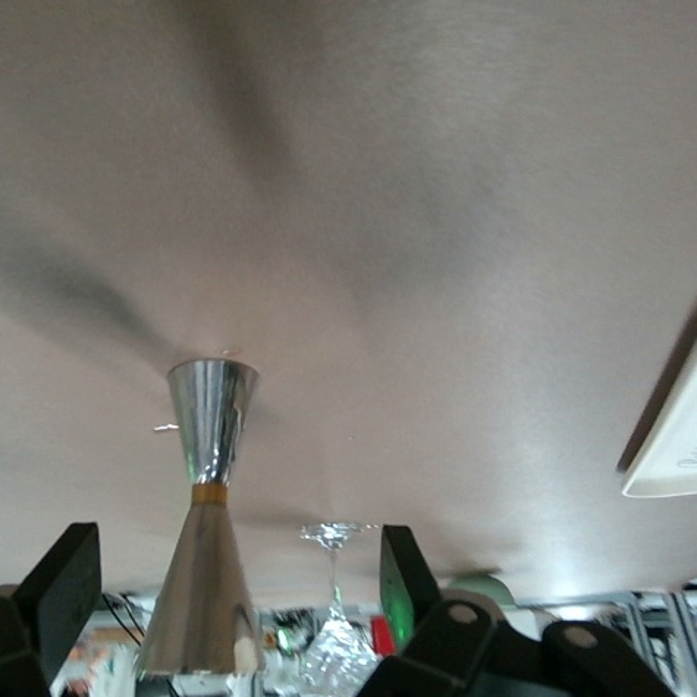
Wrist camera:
- How far does the jigger near 209,534 sit to either side of the jaws?
- 14 mm left
- Moving forward 80 mm along where it's aimed, does the hand stay short of the jigger near 209,534? Answer yes or no.
- No
